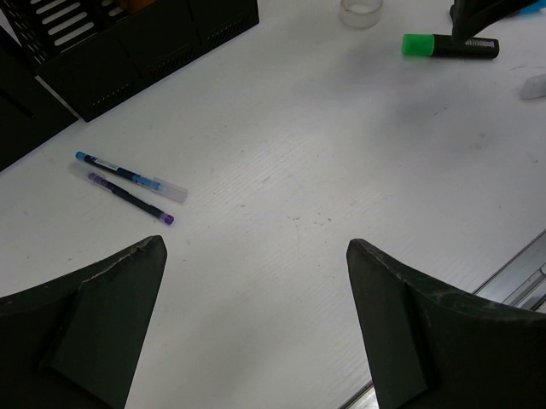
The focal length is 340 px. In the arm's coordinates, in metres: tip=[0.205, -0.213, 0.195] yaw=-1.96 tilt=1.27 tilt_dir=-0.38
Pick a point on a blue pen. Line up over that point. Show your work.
Blue pen: pixel (156, 185)
Where the gripper would land: (271, 296)
Offset right in the image ≈ -0.122 m
Offset up in the image ≈ 0.115 m
Image right, in the arm's axes = (cos(yaw), sin(yaw)) = (cos(-1.96), sin(-1.96)) = (-0.379, -0.925)
Image up, in the arm's axes = (-sin(yaw), cos(yaw)) = (0.925, -0.379)
Move = offset right × image right + offset up × image up = -0.122 × (-0.379, -0.925) + 0.115 × (0.925, -0.379) = (0.153, 0.069) m
New position = tip + move = (0.205, -0.213) + (0.153, 0.069) = (0.358, -0.144) m
Distance to move = √(0.153² + 0.069²) = 0.168 m
Lined up already (within 0.02 m)? 0.168 ≥ 0.02, so no
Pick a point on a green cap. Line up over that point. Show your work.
Green cap: pixel (415, 44)
Where the gripper would land: (271, 296)
Offset right in the image ≈ 0.168 m
Offset up in the image ≈ 0.278 m
Image right, in the arm's axes = (cos(yaw), sin(yaw)) = (cos(-1.96), sin(-1.96)) = (-0.379, -0.925)
Image up, in the arm's axes = (-sin(yaw), cos(yaw)) = (0.925, -0.379)
Move = offset right × image right + offset up × image up = 0.168 × (-0.379, -0.925) + 0.278 × (0.925, -0.379) = (0.193, -0.261) m
New position = tip + move = (0.205, -0.213) + (0.193, -0.261) = (0.398, -0.474) m
Distance to move = √(0.193² + (-0.261)²) = 0.325 m
Lined up already (within 0.02 m)? 0.325 ≥ 0.02, so no
